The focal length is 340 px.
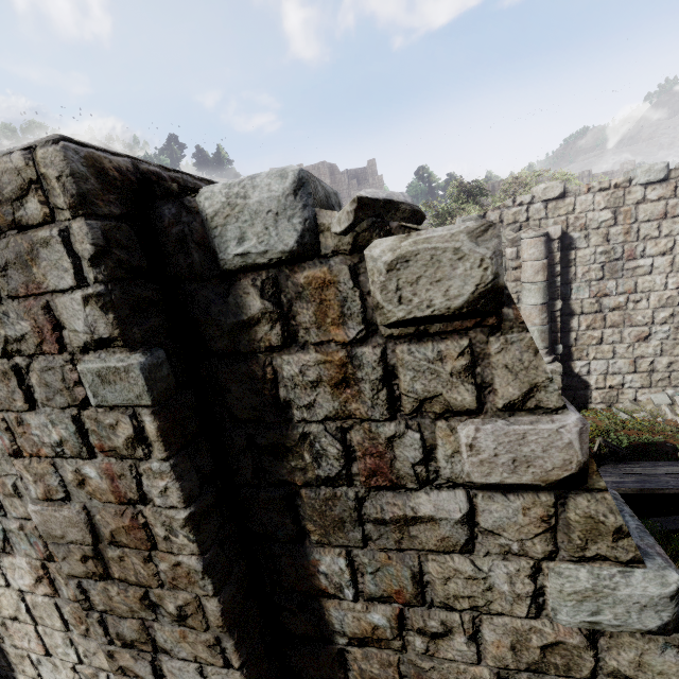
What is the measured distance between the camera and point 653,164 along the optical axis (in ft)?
28.2

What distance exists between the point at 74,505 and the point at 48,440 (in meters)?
0.48

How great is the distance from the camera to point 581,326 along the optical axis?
33.0 ft

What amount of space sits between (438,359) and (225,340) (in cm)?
125

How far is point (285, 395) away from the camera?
2080mm

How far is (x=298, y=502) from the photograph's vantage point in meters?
2.29

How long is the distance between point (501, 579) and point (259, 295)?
2.27 metres

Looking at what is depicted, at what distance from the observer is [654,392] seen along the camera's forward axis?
10.0 m

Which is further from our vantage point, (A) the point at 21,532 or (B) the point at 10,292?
(A) the point at 21,532

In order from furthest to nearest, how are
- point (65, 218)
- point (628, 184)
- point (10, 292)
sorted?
1. point (628, 184)
2. point (10, 292)
3. point (65, 218)

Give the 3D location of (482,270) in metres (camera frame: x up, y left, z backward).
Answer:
(0.33, -0.67, -1.59)

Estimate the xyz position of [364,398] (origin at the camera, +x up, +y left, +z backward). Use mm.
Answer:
(-341, -144, -1964)

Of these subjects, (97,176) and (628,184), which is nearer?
(97,176)

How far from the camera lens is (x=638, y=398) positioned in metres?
10.2

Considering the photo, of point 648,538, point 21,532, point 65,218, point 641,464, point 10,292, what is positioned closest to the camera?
point 65,218

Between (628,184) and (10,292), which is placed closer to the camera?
(10,292)

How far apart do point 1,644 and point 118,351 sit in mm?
4969

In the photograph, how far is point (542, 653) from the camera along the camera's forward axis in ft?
7.13

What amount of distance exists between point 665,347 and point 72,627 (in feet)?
45.1

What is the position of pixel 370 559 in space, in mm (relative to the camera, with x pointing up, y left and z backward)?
(-1484, -211, -2289)

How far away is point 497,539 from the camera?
2.02m

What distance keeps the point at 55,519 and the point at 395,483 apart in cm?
229

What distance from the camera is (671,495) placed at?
6.75 m
